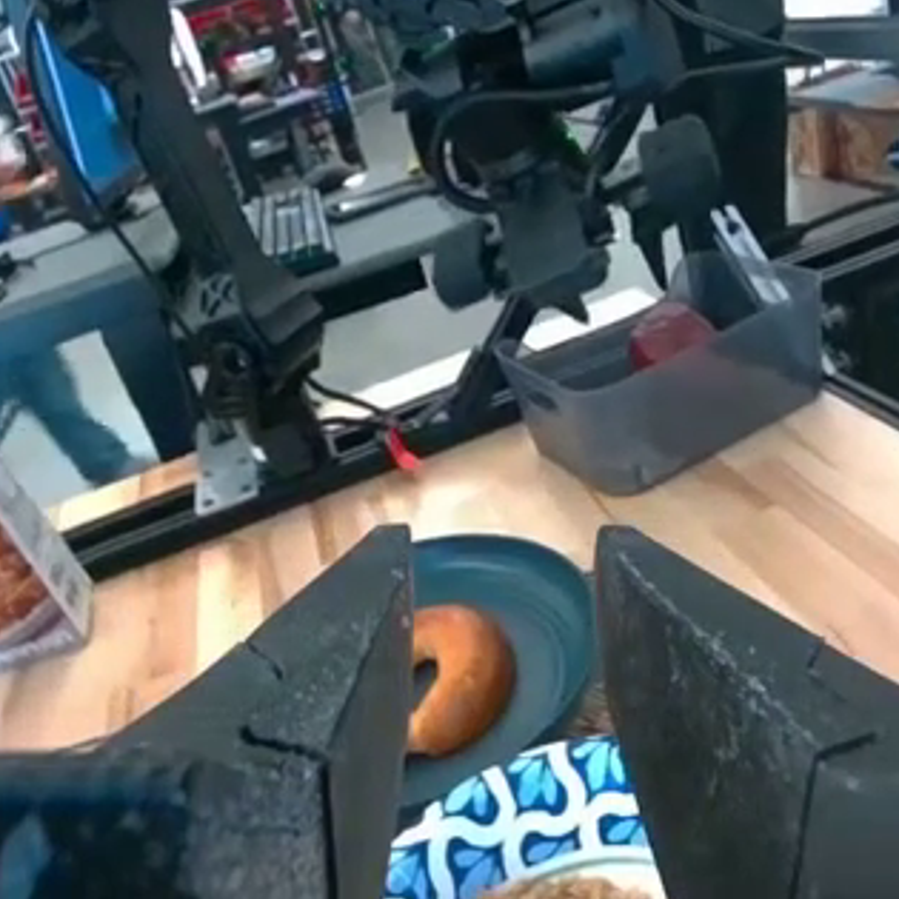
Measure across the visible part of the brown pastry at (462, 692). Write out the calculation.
Physical size: about 7.3 cm
Edge pixels: (460, 750), (465, 607)
Apparent size = sqrt((465 - 460)^2 + (750 - 607)^2) = 143 px
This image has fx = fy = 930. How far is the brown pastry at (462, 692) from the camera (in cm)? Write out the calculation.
Depth = focal length * physical size / apparent size = 930 * 7.3 / 143 = 47.5 cm
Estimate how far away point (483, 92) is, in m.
0.49
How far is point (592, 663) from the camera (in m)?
0.42
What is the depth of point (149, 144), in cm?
62.2
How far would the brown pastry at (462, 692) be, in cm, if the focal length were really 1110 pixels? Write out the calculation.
Depth = focal length * physical size / apparent size = 1110 * 7.3 / 143 = 56.7 cm
